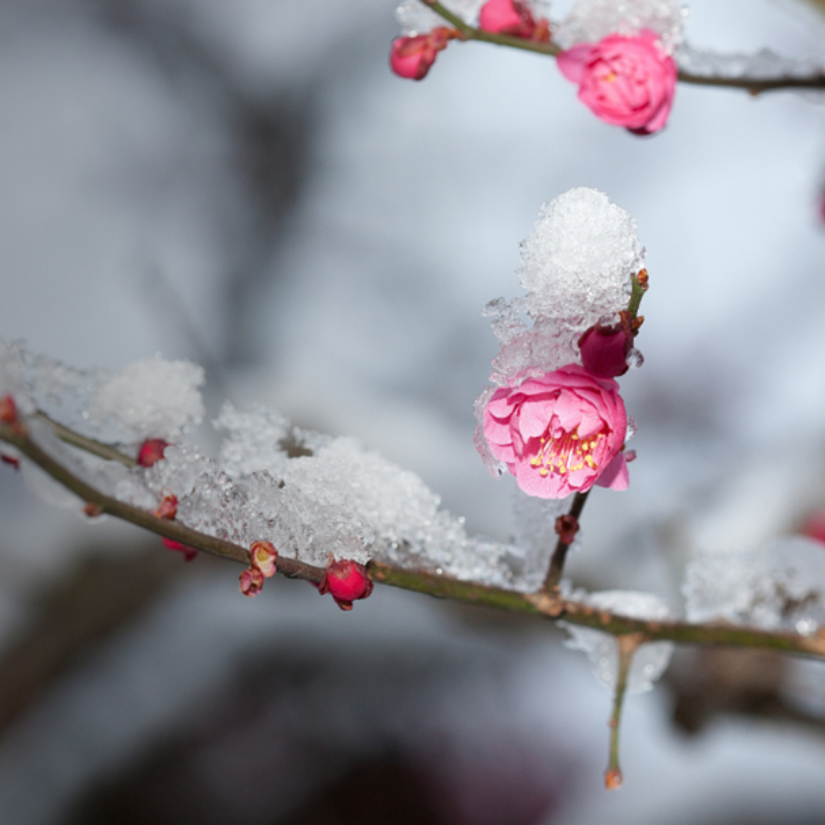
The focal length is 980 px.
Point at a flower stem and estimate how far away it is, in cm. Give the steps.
Location: (620, 702)
Endpoints: (608, 790), (628, 634)
Size in the image = √((628 - 608)² + (790 - 634)²) = 157 px
Physical size ≈ 2.5 cm
Distance from the camera = focal length × physical size / size in the image = 980 × 2.5 / 157 = 15.6 cm
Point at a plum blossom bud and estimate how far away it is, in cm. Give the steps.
Location: (623, 79)
Endpoints: (565, 50), (670, 105)
Size in the image = √((670 - 565)² + (105 - 50)²) = 119 px
Physical size ≈ 2.0 cm
Distance from the camera = focal length × physical size / size in the image = 980 × 2.0 / 119 = 16.5 cm
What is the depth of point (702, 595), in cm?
17.6
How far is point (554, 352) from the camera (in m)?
0.131
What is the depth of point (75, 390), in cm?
14.8
